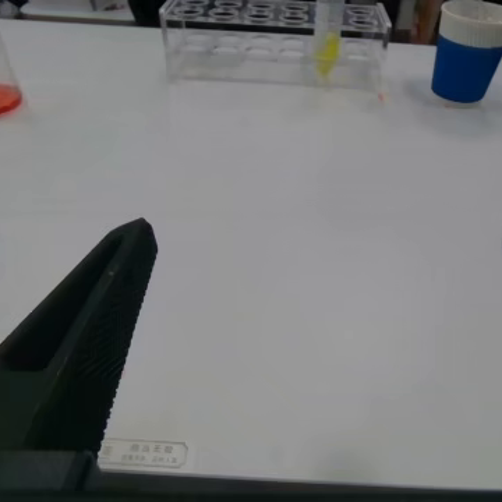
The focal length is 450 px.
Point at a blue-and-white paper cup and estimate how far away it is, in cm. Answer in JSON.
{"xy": [477, 23], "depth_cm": 42.6}
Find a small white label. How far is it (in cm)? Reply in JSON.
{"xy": [140, 453], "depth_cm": 20.8}
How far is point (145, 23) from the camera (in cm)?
126.2
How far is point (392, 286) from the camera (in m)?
0.294
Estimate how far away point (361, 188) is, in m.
0.373
